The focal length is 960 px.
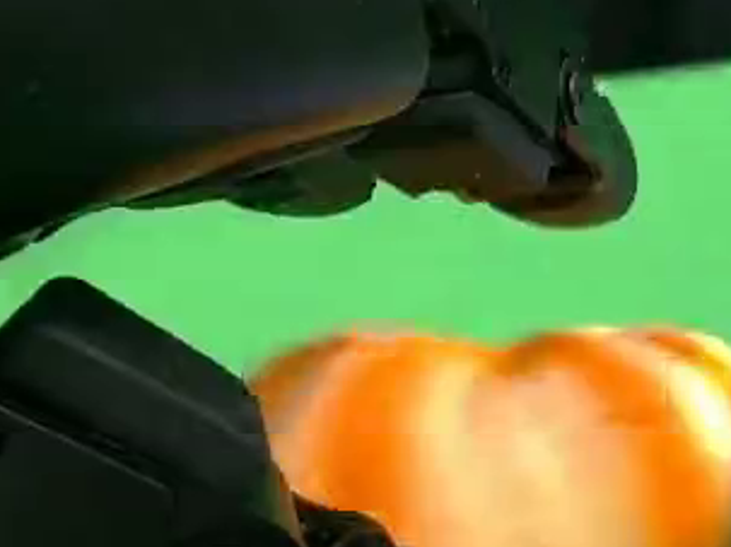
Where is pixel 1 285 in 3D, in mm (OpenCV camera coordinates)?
(-145, 6, 394)

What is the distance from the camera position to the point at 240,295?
0.320m

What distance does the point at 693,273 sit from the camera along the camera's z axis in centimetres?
24.8

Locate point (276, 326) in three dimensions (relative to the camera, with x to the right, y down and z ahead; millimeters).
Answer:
(-26, 16, 289)

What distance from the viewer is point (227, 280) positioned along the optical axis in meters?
0.335

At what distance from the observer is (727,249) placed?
0.256 meters

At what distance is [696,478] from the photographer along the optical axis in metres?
0.136

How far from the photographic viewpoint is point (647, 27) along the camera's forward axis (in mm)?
759

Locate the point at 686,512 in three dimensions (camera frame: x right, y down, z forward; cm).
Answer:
(4.8, 3.5, 13.5)

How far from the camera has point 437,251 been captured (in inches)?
12.10

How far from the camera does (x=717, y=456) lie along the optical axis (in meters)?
0.139

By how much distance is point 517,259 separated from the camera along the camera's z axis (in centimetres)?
28.6
